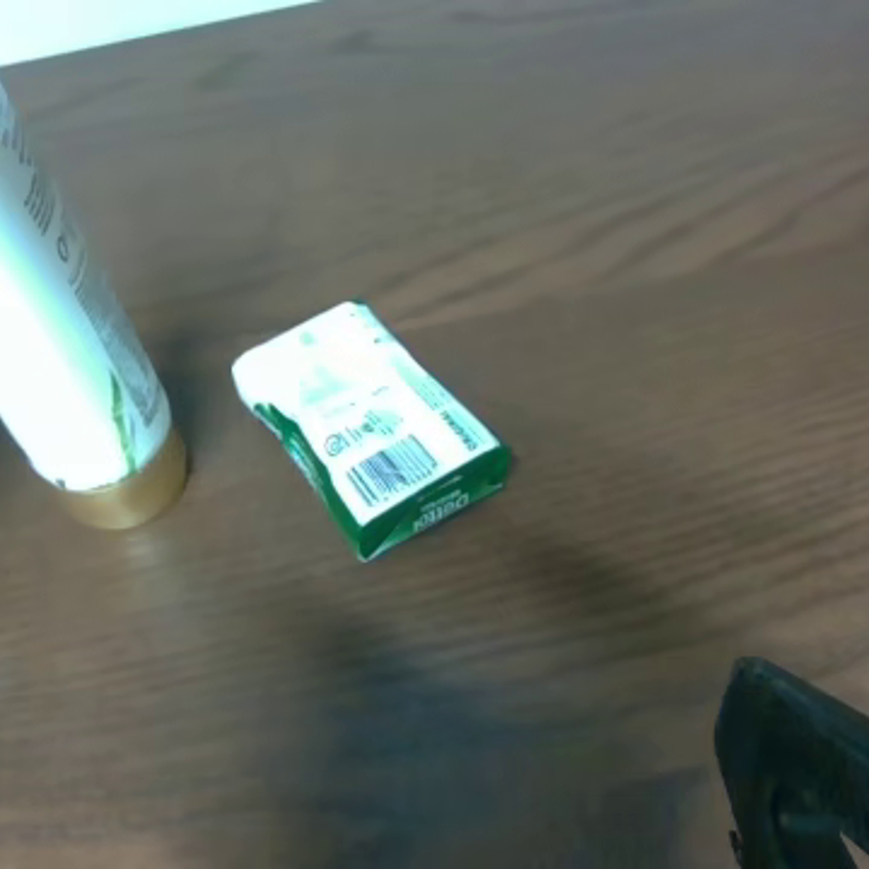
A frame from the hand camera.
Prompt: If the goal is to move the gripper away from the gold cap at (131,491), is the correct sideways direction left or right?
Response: right

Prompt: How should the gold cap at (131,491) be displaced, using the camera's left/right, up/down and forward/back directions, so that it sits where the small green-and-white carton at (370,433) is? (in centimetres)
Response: right by 7.7 centimetres; up by 1.9 centimetres; back by 1.2 centimetres

